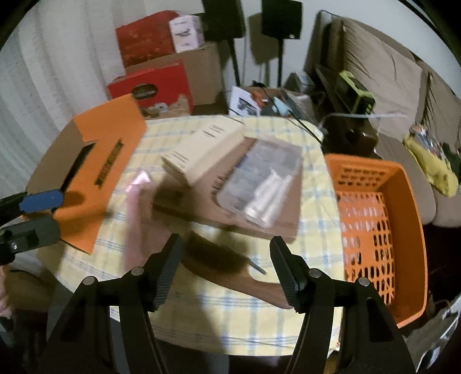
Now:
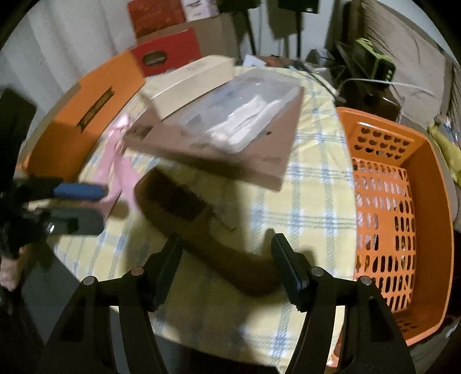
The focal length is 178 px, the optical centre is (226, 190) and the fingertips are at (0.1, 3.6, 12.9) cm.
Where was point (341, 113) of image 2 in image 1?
[329, 161]
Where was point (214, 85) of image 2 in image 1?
[230, 148]
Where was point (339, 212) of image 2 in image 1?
[331, 251]
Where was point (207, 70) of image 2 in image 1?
[227, 137]
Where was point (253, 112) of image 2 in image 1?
[273, 190]
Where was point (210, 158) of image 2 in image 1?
[243, 227]
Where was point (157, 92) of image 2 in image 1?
[188, 165]
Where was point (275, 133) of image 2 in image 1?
[288, 203]
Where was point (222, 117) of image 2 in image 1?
[250, 194]
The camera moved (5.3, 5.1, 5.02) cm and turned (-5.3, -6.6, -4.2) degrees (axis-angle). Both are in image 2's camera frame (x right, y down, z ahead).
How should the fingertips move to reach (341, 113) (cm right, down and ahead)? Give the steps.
In image 1: (329, 161)
Lens distortion: too large to triangulate
Depth ≈ 20.8 cm
Right of the camera ≈ 17.5 cm
Down from the camera ≈ -11.8 cm
From the fingertips = (right, down, depth) − fingertips = (17.5, -11.8, 20.8) − (0.1, 3.6, 12.9) = (17.4, -15.4, 7.9) cm
Between the fingers? no
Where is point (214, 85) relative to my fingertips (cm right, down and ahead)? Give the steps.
In image 1: (230, 148)
Lens distortion: too large to triangulate
Depth ≈ 19.4 cm
Right of the camera ≈ -1.5 cm
Down from the camera ≈ -13.2 cm
From the fingertips = (right, down, depth) − fingertips = (-1.5, -13.2, 19.4) − (0.1, 3.6, 12.9) = (-1.6, -16.8, 6.5) cm
Between the fingers? no
